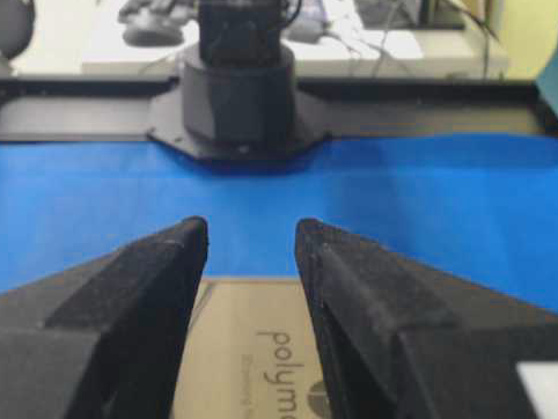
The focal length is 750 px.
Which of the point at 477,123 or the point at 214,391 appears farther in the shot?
the point at 477,123

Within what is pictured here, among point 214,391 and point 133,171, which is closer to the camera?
point 214,391

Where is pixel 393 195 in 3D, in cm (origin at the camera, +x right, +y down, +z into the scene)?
(7.7, -1.0, 51.0)

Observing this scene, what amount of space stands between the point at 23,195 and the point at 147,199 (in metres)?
0.08

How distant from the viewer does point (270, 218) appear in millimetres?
480

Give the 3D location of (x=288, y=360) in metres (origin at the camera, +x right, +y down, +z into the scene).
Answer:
(0.005, 0.074, 0.371)

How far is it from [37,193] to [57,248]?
68 millimetres

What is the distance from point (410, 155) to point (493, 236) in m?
0.11

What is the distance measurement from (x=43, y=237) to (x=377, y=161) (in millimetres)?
242

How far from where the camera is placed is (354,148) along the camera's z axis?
0.56m

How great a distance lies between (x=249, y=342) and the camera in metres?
0.38

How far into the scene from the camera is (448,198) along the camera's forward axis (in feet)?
1.67

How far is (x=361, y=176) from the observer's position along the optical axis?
0.53 meters

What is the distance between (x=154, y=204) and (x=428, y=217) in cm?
17.7

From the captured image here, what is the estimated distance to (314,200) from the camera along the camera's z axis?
50.0 cm

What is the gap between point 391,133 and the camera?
23.30 inches

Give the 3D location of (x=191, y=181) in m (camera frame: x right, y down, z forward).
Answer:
(-0.060, -0.019, 0.515)

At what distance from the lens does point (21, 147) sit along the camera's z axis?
0.55 m

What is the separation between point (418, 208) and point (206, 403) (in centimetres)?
21.6

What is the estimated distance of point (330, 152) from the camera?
55.9cm

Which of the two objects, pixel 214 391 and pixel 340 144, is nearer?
pixel 214 391
